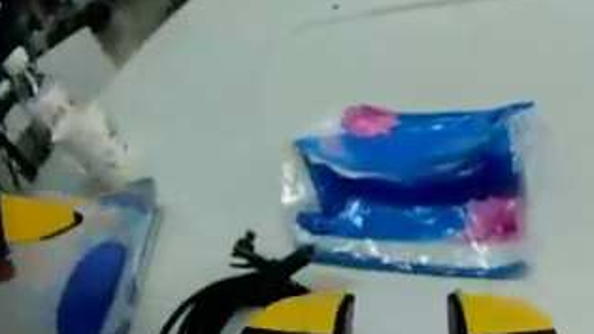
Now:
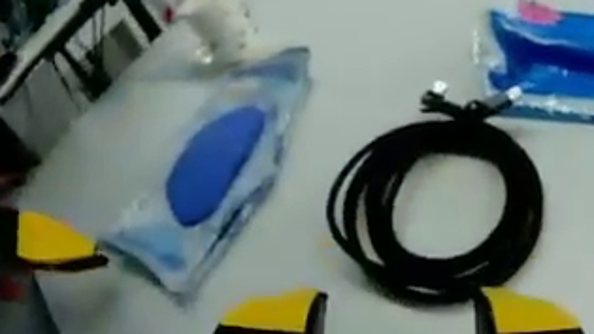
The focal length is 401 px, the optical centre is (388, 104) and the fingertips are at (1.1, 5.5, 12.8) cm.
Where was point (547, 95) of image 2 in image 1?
[364, 239]
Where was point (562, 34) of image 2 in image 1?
[379, 162]
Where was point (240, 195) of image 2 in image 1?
out of view
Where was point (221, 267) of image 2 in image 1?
out of view
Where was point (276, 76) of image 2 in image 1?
[132, 207]
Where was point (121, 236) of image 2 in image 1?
out of view
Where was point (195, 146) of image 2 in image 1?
[76, 277]
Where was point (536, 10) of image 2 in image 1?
[368, 116]
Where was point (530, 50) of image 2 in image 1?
[344, 183]
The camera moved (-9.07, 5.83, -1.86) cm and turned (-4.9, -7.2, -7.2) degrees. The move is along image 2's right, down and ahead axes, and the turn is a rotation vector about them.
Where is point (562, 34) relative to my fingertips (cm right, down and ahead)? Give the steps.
Same point in image 1: (379, 162)
Lens distortion: too large to triangulate
Depth by eye ≈ 23.2 cm
Right of the camera ≈ 10.9 cm
Down from the camera ≈ -4.3 cm
From the fingertips = (right, down, depth) − fingertips = (10.9, -4.3, 23.2) − (1.1, 5.5, 12.8) = (9.8, -9.8, 10.4) cm
Between the fingers? no
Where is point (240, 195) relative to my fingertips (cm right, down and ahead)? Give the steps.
Same point in image 1: out of view, so can't triangulate
Depth by eye ≈ 24.9 cm
Right of the camera ≈ -9.9 cm
Down from the camera ≈ 6.1 cm
From the fingertips = (right, down, depth) − fingertips = (-9.9, 6.1, 24.9) − (1.1, 5.5, 12.8) = (-11.0, 0.6, 12.1) cm
Between the fingers? no
